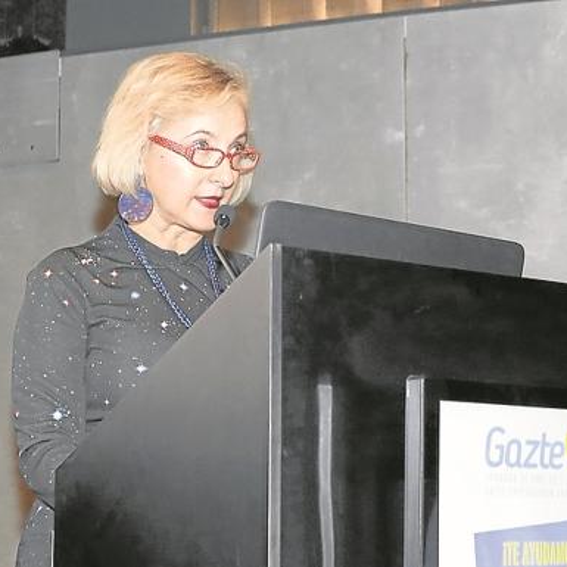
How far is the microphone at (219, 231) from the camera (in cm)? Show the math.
Edges: (225, 205), (230, 278)
Physical size parallel to the image plane ~ 8.3 cm
Apparent size = sqrt((230 - 225)**2 + (278 - 205)**2) = 73 px
Focal length ~ 2280 px
Distance = focal length * physical size / apparent size = 2280 * 8.3 / 73 = 259.2 cm
